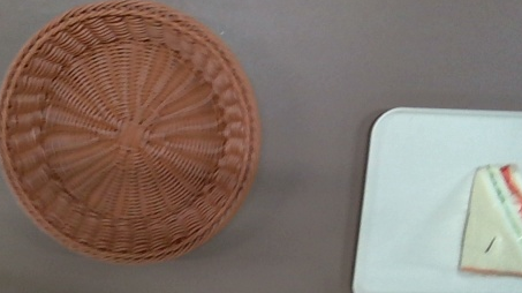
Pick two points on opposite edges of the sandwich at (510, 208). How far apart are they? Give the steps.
Physical span ~ 14.9 cm
Endpoints: (506, 276), (513, 164)
Span in pixels = sqrt((513 - 506)**2 + (276 - 164)**2) = 112 px
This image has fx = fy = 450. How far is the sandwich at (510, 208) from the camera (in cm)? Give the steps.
Distance = focal length * physical span / span in pixels = 450 * 14.9 / 112 = 59.9 cm
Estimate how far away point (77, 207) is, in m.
0.549
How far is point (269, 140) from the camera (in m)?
0.551
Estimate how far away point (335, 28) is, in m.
0.523
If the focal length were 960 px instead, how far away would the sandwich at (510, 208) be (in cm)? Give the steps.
Distance = focal length * physical span / span in pixels = 960 * 14.9 / 112 = 127.7 cm
